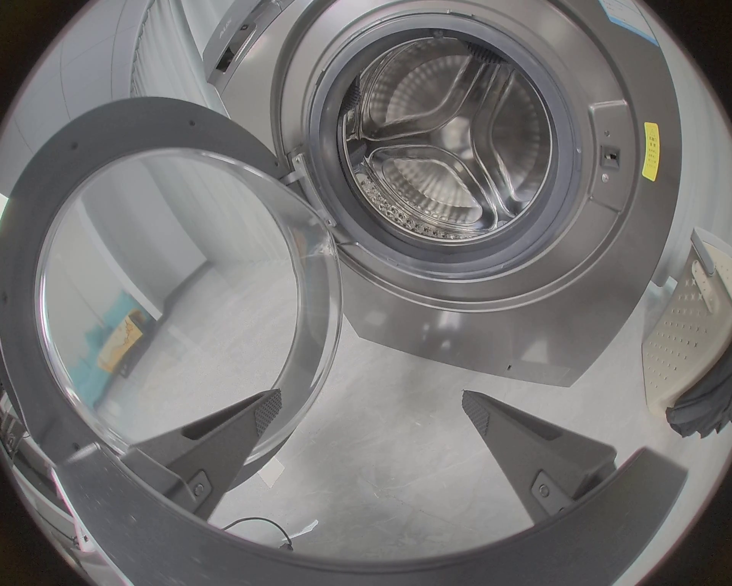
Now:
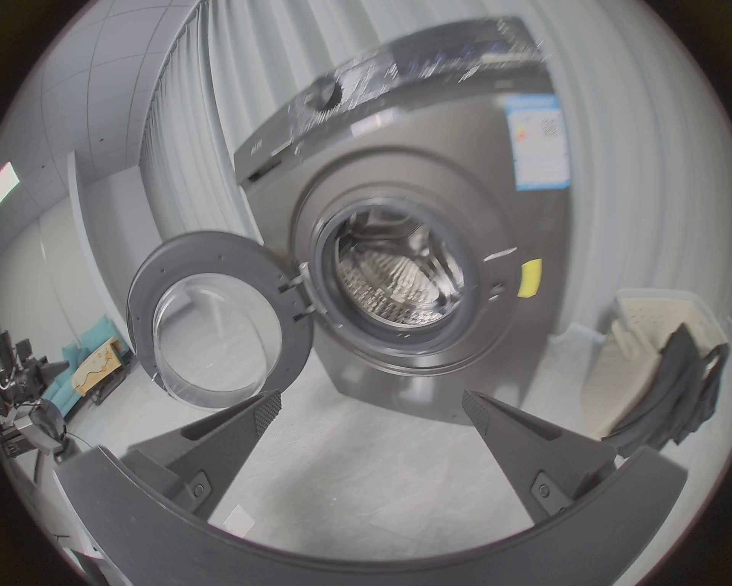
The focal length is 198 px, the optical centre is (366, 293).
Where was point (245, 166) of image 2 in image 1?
[214, 55]
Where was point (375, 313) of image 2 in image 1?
[405, 226]
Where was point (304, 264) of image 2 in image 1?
[298, 156]
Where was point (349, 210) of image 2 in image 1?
[357, 48]
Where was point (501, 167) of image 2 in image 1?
out of view
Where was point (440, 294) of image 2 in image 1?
[485, 212]
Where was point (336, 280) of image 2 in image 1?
[347, 182]
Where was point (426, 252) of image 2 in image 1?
[467, 154]
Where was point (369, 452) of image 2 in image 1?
[398, 410]
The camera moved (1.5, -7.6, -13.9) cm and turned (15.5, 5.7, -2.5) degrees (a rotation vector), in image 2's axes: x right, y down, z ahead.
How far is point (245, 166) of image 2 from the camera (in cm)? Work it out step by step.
Match in image 1: (214, 55)
Lens distortion: too large to triangulate
Depth by eye ≈ 35.2 cm
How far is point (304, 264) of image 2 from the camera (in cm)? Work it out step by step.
Match in image 1: (298, 156)
Lens distortion: too large to triangulate
Depth by eye ≈ 43.9 cm
